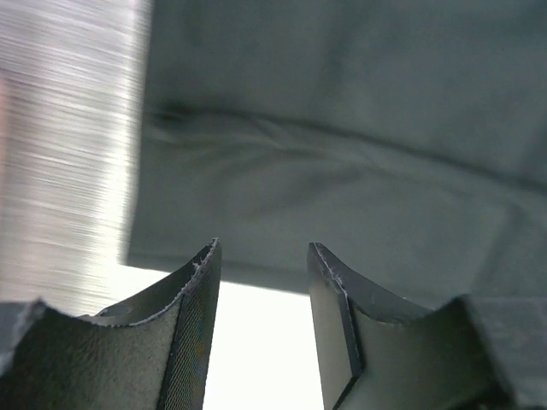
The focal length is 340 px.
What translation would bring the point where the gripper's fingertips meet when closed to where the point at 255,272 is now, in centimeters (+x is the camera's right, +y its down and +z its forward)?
(-1.2, 3.3, 11.3)

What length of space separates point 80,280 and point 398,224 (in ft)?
0.821

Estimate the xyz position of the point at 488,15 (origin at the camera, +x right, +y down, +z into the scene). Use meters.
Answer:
(0.128, -0.114, 0.199)

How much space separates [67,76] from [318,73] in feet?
0.512

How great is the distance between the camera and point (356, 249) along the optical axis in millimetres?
257

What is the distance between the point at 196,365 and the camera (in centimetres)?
9.4

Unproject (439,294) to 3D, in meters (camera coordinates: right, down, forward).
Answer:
(0.136, 0.072, 0.274)

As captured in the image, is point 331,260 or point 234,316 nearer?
point 331,260

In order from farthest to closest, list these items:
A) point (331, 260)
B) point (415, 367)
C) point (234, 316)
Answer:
1. point (234, 316)
2. point (331, 260)
3. point (415, 367)

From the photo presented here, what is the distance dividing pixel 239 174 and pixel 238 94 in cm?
5.3

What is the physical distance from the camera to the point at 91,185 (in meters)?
0.234

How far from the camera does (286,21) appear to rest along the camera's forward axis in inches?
7.80

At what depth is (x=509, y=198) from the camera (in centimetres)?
24.4

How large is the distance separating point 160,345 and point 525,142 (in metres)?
0.264

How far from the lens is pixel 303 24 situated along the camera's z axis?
199 millimetres

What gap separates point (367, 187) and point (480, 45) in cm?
11.1

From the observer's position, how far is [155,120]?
8.59 inches

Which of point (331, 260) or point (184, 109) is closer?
point (331, 260)

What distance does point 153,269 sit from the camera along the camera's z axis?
0.261 m

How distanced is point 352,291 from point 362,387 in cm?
2.5

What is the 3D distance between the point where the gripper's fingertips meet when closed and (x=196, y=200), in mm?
107

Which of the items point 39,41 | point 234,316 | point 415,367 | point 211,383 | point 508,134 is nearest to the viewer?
point 415,367

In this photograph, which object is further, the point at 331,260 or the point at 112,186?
the point at 112,186

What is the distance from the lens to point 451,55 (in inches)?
8.12

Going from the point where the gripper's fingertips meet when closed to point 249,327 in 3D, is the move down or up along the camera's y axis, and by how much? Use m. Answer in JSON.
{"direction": "down", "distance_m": 0.084}

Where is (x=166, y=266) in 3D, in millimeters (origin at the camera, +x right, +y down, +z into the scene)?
(-84, 46, 259)

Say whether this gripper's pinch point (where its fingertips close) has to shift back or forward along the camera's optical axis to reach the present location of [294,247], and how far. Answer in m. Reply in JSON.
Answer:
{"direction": "forward", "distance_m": 0.106}
